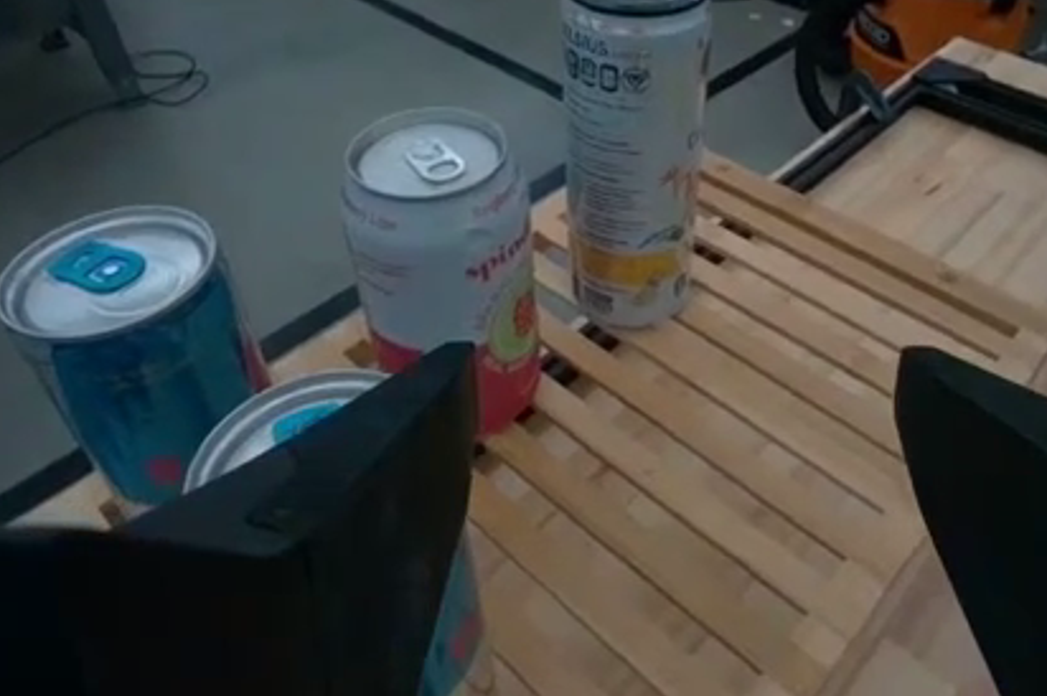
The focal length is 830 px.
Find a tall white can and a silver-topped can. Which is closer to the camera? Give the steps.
Tall white can: at (636, 16), depth ≈ 28.6 cm
Silver-topped can: at (285, 410), depth ≈ 17.9 cm
Compare the depths: 17.9 < 28.6
Answer: silver-topped can
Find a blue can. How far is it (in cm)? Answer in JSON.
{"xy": [115, 303], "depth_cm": 20.2}
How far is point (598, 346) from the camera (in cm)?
38.9
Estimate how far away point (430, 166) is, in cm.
27.3
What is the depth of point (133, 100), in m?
2.489
